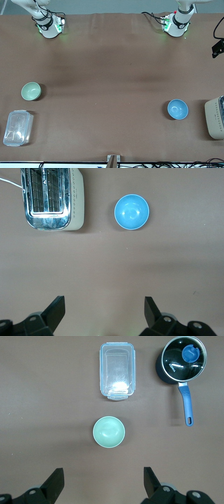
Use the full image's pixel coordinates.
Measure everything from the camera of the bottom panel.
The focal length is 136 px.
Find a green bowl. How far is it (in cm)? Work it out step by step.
Location: (108, 431)
Edge pixels: (92, 432), (125, 432)
Span in pixels = 125 - 92 = 33 px
Actual span: about 14.1 cm
Distance from the camera = focal length * actual span / span in pixels = 136 * 14.1 / 33 = 58.1 cm
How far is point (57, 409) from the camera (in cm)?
60.6
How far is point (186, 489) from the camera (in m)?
0.645
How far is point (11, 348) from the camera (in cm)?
58.0
